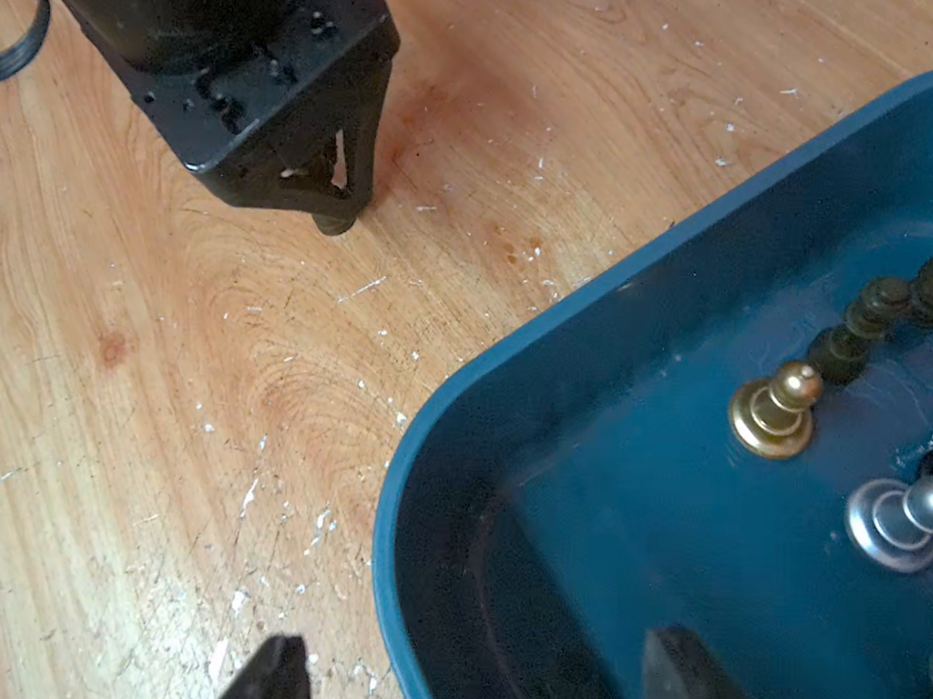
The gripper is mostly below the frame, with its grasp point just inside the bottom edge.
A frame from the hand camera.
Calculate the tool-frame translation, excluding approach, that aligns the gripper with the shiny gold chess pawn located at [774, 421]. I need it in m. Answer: To line the gripper up with the shiny gold chess pawn located at [774, 421] in its own frame, it should move 0.094 m right and 0.038 m down.
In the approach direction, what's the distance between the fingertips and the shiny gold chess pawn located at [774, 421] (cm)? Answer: To be level with the shiny gold chess pawn located at [774, 421], the gripper must still advance 10.6 cm.
